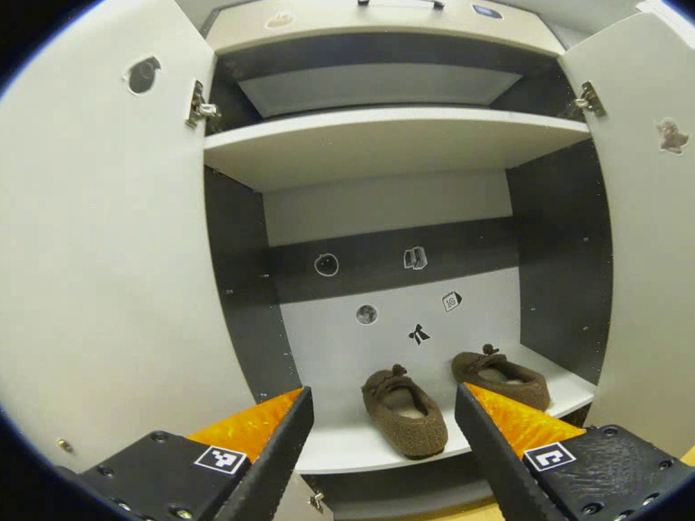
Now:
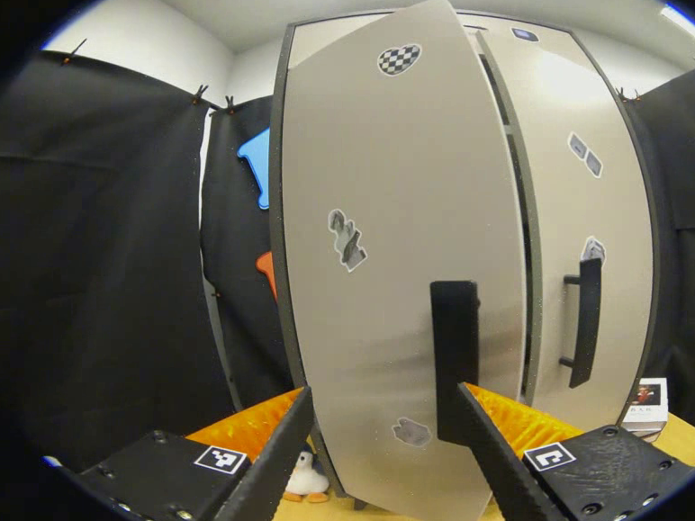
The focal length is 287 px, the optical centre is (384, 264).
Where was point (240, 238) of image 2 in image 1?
hidden
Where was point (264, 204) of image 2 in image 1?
hidden
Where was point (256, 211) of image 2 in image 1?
hidden
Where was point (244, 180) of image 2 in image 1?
hidden
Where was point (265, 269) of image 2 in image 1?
hidden
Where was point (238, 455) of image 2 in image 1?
on the gripper
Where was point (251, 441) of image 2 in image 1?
on the gripper
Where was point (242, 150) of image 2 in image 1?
hidden
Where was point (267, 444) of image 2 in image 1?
on the gripper
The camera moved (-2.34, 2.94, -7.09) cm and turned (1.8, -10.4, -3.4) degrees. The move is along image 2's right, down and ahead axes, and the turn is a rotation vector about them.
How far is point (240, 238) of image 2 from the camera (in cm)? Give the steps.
Same point in image 1: hidden, so can't triangulate
Depth ≈ 96.5 cm
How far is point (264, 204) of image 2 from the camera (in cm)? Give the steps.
Same point in image 1: hidden, so can't triangulate
Depth ≈ 96.0 cm
